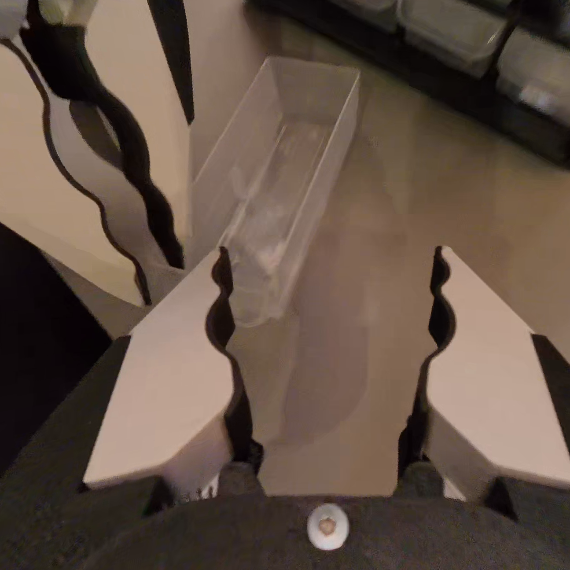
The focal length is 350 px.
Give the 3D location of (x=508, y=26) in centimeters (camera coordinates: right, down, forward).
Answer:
(10.5, -12.1, 15.2)

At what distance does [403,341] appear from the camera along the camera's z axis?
0.633 ft

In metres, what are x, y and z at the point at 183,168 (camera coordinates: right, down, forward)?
(-0.037, -0.044, 0.140)

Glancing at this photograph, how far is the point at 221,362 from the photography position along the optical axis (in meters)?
0.083

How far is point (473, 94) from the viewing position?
0.190 m

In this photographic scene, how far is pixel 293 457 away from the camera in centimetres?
19.7

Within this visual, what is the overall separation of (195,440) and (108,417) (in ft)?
0.061

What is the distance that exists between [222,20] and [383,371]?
27.0 cm

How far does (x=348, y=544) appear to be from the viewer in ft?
0.156

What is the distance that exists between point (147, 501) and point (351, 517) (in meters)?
0.032

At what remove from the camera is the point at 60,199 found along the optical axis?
11.5cm

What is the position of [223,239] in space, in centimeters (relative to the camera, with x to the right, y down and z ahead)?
(-3.5, -2.8, 22.6)

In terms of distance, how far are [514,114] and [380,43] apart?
92 mm

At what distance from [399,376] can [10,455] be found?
0.237m

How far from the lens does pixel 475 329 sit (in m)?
0.085

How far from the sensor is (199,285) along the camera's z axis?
0.109m

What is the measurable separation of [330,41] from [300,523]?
0.278 metres

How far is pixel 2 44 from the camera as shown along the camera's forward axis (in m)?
0.096
